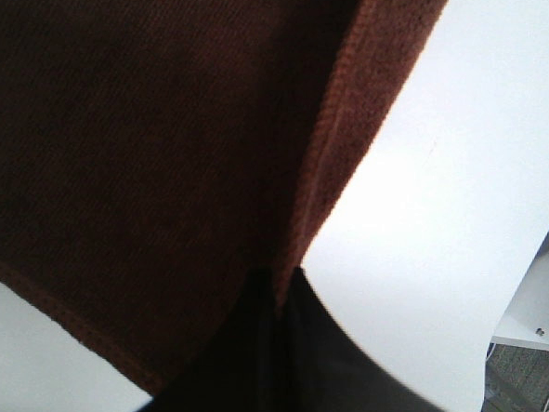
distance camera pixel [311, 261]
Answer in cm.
17.8 centimetres
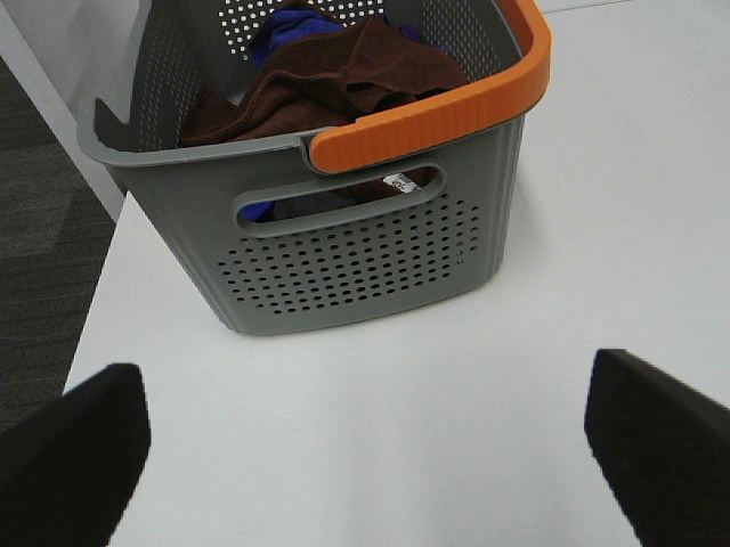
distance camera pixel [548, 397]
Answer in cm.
36.9 centimetres
